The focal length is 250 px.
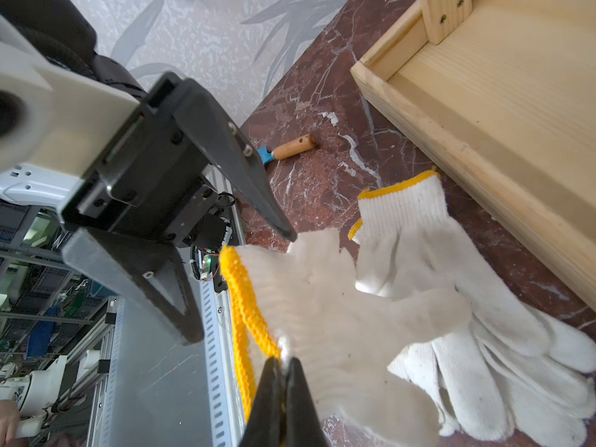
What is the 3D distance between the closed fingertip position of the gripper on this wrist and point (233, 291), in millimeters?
34

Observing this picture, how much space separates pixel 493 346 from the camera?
0.200 m

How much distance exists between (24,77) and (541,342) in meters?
0.313

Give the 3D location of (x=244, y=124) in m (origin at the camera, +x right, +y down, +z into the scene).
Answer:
(-0.129, -0.221, 0.596)

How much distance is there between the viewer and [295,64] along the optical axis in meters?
0.546

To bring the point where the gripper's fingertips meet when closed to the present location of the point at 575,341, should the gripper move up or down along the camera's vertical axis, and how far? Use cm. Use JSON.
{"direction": "down", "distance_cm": 2.6}

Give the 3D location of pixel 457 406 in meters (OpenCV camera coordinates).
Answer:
(0.119, 0.129, 0.198)

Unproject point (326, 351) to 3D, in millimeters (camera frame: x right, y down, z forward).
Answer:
(12, 51, 108)

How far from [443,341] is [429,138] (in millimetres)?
173

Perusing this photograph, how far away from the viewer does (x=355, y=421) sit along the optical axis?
0.108m

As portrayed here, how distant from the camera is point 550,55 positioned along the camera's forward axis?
10.15 inches

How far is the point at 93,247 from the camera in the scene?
117 mm

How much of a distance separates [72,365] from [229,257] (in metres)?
0.979

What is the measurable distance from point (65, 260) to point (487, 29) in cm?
44.2

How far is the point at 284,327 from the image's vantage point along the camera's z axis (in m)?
0.100

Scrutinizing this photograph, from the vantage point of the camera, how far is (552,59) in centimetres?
25.6

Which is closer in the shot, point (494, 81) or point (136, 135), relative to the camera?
point (136, 135)

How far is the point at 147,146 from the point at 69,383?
946mm

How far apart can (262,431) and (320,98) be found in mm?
474

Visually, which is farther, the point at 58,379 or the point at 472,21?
the point at 58,379

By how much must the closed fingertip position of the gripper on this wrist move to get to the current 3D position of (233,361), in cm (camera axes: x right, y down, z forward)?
(-9.0, 13.8, 26.8)

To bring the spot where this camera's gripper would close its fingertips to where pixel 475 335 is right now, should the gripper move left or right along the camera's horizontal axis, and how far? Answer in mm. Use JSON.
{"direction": "right", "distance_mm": 144}

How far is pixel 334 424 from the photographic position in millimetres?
262

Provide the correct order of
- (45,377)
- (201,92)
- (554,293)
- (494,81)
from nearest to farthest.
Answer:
1. (201,92)
2. (554,293)
3. (494,81)
4. (45,377)

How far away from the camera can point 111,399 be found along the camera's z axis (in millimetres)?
542

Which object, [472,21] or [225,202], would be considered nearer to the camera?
[472,21]

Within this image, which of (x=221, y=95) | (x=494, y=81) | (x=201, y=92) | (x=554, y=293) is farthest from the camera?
(x=221, y=95)
